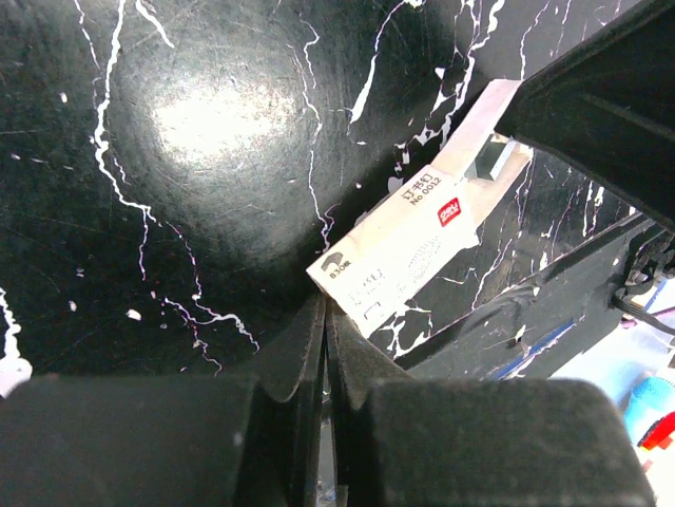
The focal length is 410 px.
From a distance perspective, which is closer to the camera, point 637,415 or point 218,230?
point 218,230

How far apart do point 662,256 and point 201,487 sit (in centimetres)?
45.4

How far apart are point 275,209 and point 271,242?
0.011m

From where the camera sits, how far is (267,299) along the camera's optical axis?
0.450ft

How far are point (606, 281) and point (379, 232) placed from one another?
29.2cm

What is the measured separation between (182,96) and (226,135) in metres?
0.014

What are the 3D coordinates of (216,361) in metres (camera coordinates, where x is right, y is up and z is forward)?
(-0.038, -0.035, 0.137)

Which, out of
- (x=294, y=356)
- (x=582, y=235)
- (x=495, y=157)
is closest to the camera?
(x=294, y=356)

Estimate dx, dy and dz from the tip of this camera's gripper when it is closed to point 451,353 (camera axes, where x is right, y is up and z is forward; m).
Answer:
(0.072, -0.037, 0.088)

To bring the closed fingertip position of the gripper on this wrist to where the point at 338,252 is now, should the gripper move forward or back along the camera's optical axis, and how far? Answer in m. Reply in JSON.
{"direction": "back", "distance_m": 0.018}

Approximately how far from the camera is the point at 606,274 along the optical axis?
1.059 feet

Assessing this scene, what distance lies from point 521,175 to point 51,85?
0.595ft

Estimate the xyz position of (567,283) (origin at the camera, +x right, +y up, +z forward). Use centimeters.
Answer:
(16.6, -1.9, 28.6)

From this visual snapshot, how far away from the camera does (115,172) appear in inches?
3.74

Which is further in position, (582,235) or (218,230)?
(582,235)

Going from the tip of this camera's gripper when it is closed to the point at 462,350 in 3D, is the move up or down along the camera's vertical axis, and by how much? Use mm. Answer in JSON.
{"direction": "down", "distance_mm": 37}

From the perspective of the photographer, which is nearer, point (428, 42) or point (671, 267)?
point (428, 42)

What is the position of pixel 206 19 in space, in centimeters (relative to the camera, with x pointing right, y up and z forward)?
(-2.8, 5.3, 9.2)

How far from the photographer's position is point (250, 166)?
11.3cm

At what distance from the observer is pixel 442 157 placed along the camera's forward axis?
0.478ft

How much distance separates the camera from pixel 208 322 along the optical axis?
0.128m

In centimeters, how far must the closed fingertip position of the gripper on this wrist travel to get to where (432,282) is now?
6.3

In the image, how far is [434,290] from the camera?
192mm

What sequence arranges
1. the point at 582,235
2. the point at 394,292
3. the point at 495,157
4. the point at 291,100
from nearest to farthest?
the point at 291,100 < the point at 394,292 < the point at 495,157 < the point at 582,235

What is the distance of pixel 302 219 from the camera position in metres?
0.131

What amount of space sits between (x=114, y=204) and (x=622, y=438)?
0.103 metres

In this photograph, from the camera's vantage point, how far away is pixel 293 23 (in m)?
0.103
